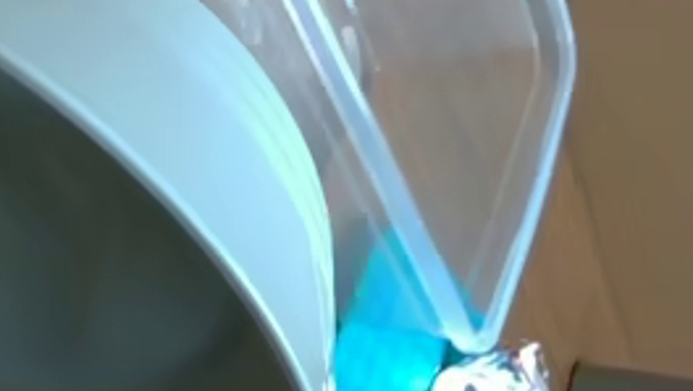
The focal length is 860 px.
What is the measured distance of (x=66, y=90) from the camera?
68 mm

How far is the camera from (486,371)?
0.467 m

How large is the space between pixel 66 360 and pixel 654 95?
0.605m

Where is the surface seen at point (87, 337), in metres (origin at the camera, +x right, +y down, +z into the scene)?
(-0.042, 0.023, 0.138)

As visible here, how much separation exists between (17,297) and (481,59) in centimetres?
30.3

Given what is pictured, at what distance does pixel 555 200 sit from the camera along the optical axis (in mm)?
684

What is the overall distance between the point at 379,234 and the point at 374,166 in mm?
32

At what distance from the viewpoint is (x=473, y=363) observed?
474mm

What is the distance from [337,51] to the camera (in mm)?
219

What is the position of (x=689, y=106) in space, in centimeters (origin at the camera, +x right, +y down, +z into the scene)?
(26.4, -6.9, 65.9)

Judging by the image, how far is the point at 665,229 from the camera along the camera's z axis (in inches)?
29.47

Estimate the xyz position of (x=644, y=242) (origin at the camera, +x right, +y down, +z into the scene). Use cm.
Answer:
(26.4, 4.1, 76.8)

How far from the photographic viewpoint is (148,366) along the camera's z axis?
0.452 feet

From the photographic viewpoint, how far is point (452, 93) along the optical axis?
40.7 cm

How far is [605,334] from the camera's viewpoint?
2.589 ft

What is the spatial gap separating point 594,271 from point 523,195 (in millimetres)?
459
